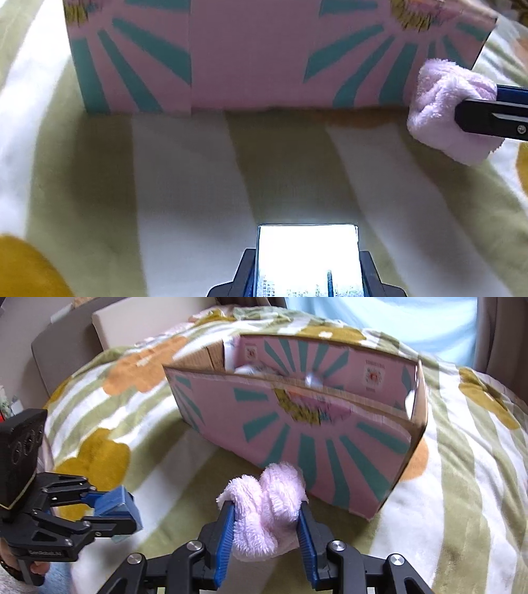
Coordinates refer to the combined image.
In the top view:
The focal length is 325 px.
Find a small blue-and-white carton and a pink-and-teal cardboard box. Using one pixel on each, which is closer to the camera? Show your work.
Small blue-and-white carton: at (310, 283), depth ≈ 9.4 cm
Pink-and-teal cardboard box: at (255, 56), depth ≈ 19.5 cm
Depths: 9.4 < 19.5
Closer: small blue-and-white carton
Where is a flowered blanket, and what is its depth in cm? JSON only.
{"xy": [44, 182], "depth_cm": 15.2}
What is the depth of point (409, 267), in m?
0.189
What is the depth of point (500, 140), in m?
0.168
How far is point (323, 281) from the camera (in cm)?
9.5
